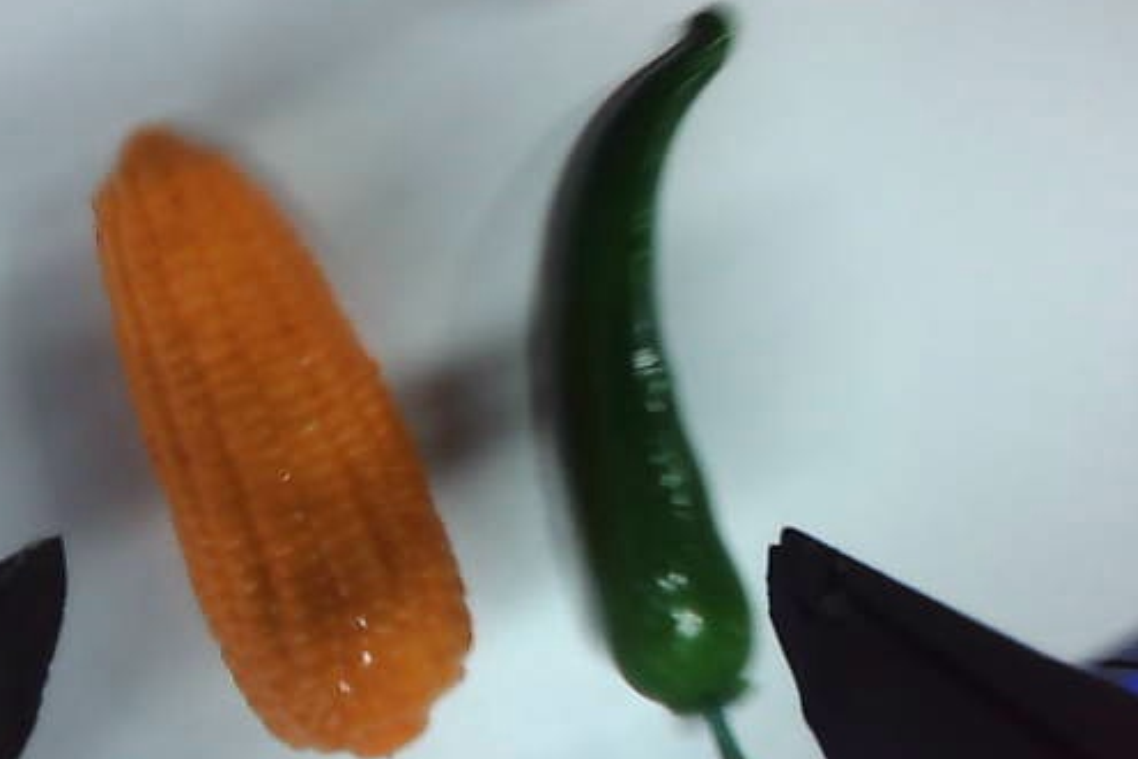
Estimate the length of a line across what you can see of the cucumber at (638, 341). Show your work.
True span ≈ 14.2 cm
Edges: (630, 77), (651, 700)
Span in the image = √((651 − 630)² + (700 − 77)²) = 623 px
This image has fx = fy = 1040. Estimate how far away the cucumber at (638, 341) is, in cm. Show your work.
Depth = focal length × true span ÷ span in the image = 1040 × 14.2 ÷ 623 = 23.7 cm
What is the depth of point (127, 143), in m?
0.217
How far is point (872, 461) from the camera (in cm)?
25.2
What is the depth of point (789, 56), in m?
0.257
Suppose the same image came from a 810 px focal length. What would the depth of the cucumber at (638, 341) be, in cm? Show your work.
Depth = focal length × true span ÷ span in the image = 810 × 14.2 ÷ 623 = 18.5 cm
